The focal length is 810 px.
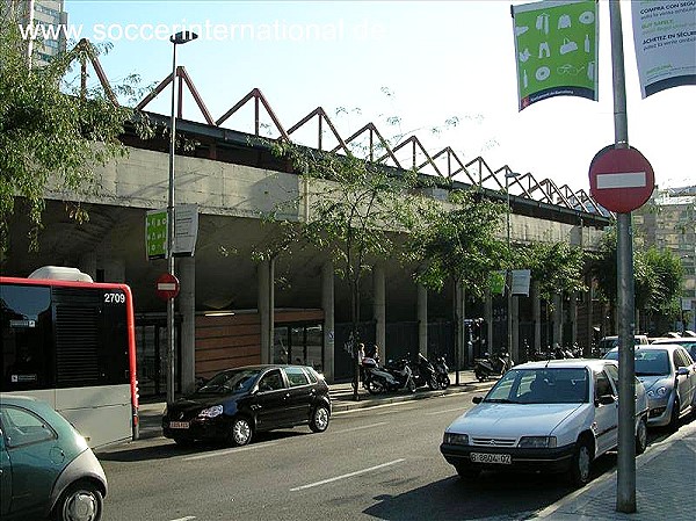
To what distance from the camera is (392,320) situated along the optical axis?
4050 centimetres

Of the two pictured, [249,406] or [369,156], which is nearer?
[249,406]

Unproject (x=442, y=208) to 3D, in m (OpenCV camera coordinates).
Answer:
(3.59, -1.98, 30.75)

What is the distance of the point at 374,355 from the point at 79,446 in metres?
21.4

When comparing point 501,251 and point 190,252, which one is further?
point 501,251

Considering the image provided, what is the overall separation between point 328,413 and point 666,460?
7.81 meters

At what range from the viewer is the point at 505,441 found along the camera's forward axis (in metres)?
9.44

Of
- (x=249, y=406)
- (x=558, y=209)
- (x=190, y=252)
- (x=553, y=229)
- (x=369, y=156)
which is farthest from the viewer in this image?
(x=558, y=209)

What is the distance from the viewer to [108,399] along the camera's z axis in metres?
12.1

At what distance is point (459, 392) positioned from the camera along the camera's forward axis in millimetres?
27250

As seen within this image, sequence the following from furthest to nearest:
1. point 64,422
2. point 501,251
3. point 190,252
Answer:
point 501,251, point 190,252, point 64,422

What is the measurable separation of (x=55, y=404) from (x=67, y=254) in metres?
10.7

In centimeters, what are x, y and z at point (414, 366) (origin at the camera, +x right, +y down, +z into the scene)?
(227, 359, 2756)

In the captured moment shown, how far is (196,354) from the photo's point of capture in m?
24.7

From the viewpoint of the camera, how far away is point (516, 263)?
35906 millimetres

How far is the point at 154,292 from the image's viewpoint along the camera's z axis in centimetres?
2527

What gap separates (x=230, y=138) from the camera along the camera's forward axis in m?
25.7

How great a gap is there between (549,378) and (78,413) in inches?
263

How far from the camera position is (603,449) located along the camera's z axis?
34.7 ft

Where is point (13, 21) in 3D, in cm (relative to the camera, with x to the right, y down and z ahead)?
(-557, -397, 1346)

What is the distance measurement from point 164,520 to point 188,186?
45.0 feet

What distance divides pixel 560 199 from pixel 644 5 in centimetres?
5378

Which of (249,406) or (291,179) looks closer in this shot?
(249,406)
